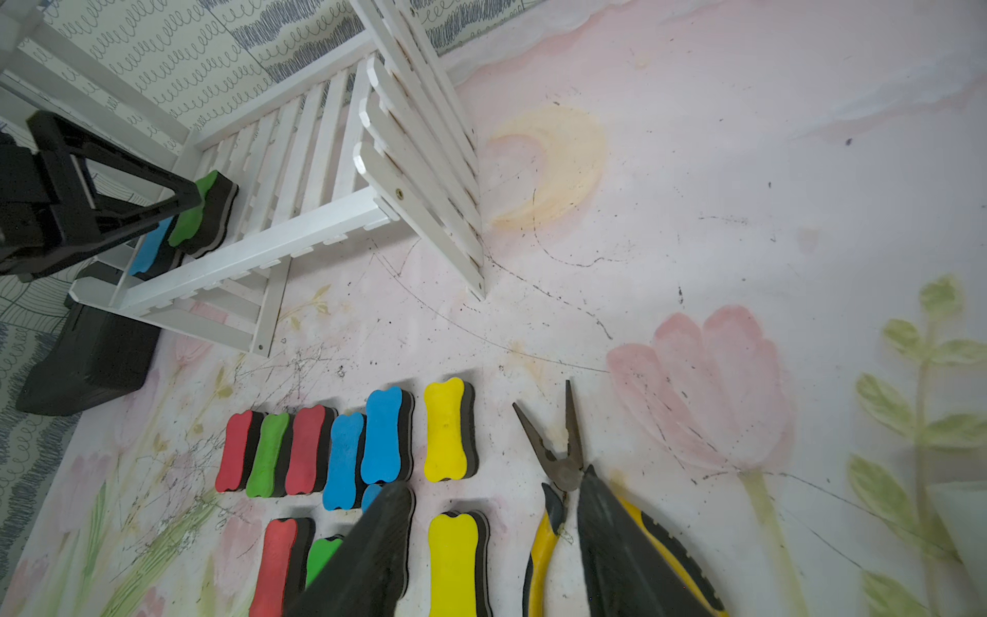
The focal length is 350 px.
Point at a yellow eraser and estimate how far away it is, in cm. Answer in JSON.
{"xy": [453, 561], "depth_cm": 23.1}
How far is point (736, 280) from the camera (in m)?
0.25
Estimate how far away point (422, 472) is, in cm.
28.5
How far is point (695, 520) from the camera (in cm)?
20.5
